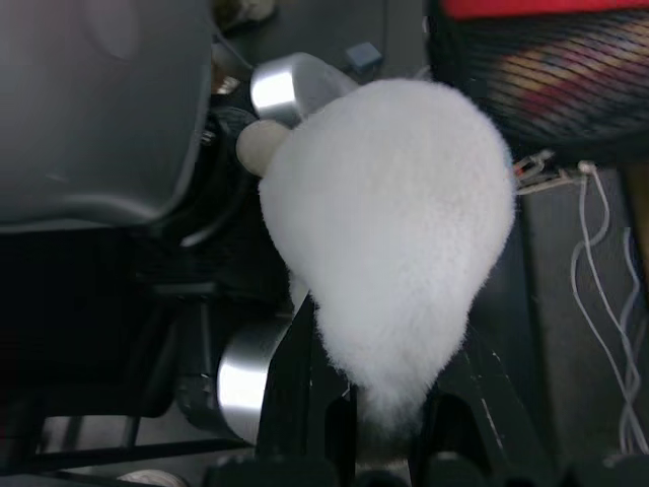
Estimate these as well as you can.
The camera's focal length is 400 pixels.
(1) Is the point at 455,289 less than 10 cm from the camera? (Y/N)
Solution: Y
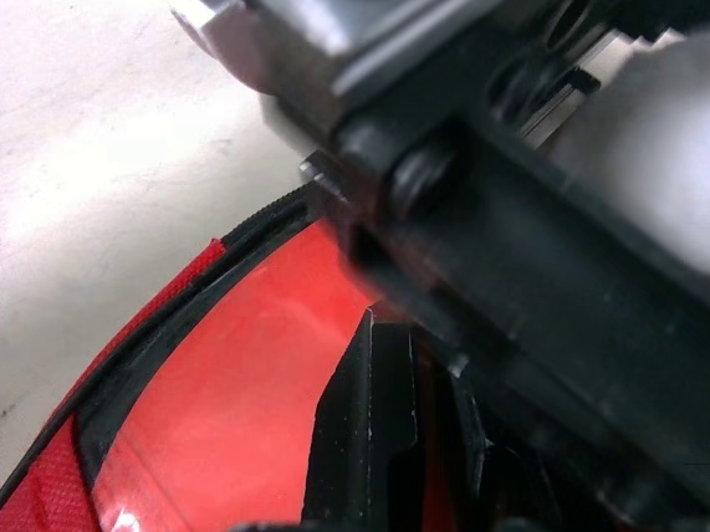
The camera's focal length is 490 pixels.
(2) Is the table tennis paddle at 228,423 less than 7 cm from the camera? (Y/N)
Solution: N
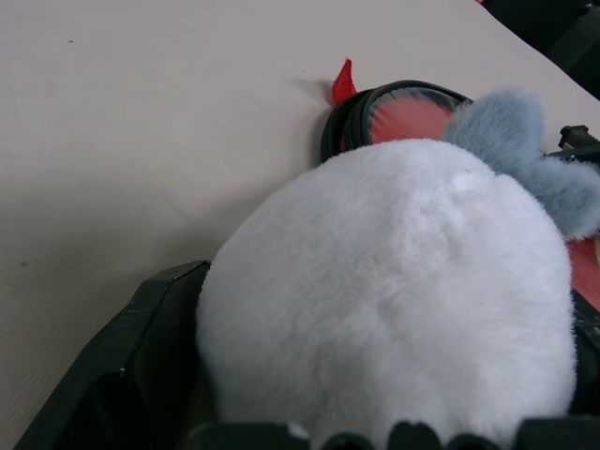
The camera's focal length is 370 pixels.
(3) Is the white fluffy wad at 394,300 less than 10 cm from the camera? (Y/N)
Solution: Y
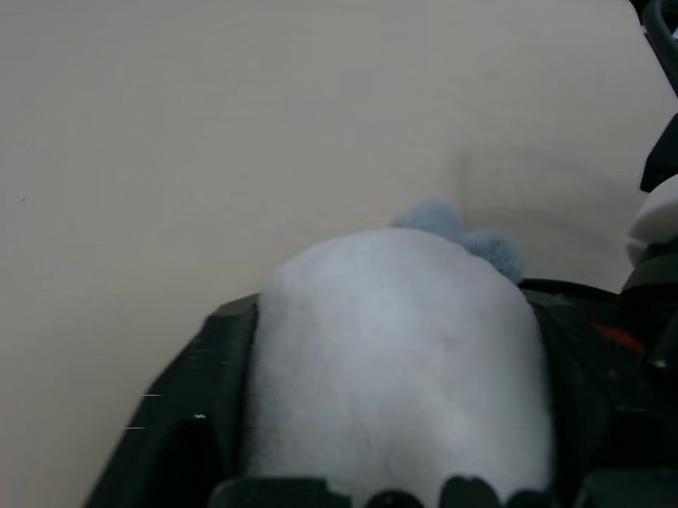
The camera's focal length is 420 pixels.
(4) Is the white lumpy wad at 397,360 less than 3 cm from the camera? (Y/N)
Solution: N
